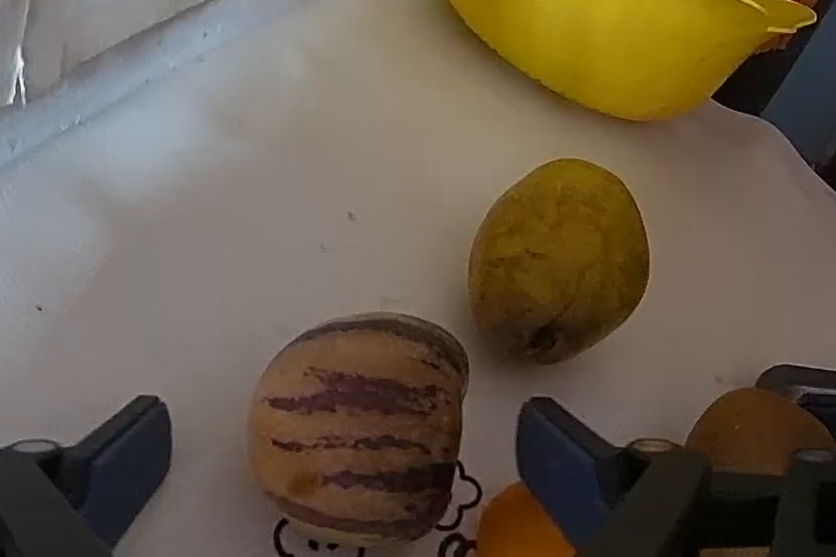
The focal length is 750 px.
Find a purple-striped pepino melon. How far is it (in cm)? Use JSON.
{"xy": [359, 428], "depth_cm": 13.5}
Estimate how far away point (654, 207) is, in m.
0.321
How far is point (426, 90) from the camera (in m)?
0.320
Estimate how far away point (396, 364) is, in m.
0.141
